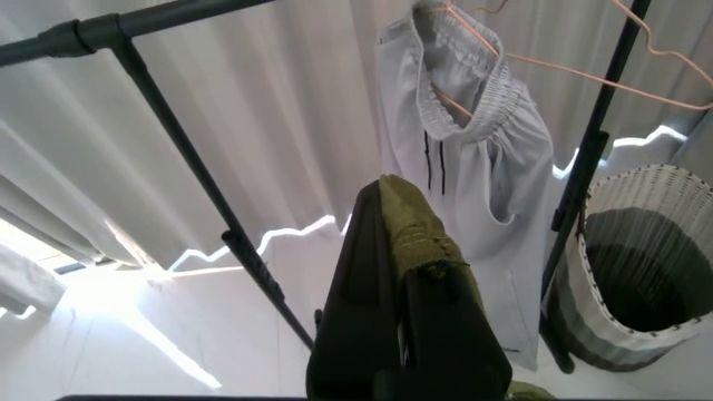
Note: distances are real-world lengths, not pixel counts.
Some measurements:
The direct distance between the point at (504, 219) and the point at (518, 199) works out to 4.6 cm.
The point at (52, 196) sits 128.0 cm from the camera.
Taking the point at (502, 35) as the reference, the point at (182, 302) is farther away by 33.8 cm.
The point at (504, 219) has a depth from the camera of 52.9 cm.
